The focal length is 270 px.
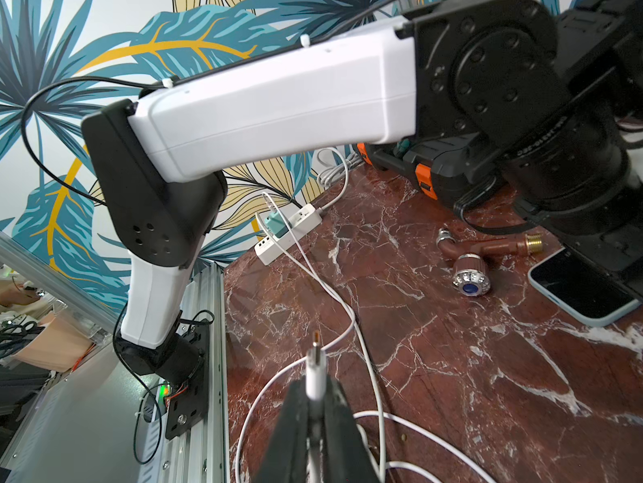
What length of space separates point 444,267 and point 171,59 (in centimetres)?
61.9

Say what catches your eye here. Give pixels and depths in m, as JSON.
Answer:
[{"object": "phone", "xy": [576, 289], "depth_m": 0.272}]

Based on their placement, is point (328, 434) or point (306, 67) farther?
point (306, 67)

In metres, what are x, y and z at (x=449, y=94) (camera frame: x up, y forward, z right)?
(0.073, 0.148, 0.068)

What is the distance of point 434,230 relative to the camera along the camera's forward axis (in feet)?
1.387

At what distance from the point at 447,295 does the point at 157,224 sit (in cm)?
32.2

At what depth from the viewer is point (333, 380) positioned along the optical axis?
3.48 inches

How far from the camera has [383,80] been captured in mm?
147

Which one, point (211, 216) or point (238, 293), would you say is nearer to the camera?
point (211, 216)

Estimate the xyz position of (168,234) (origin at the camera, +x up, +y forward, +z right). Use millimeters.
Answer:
(6, 219, -125)

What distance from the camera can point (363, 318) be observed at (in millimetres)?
383

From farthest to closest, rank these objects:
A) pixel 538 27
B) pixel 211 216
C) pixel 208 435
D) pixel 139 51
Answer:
pixel 139 51
pixel 208 435
pixel 211 216
pixel 538 27

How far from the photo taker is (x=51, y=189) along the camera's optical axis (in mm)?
561

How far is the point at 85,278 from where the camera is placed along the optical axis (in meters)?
0.660

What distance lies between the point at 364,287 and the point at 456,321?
135 mm

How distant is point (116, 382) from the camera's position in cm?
57.8

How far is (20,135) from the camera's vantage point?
1.671ft

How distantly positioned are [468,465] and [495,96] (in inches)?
10.28
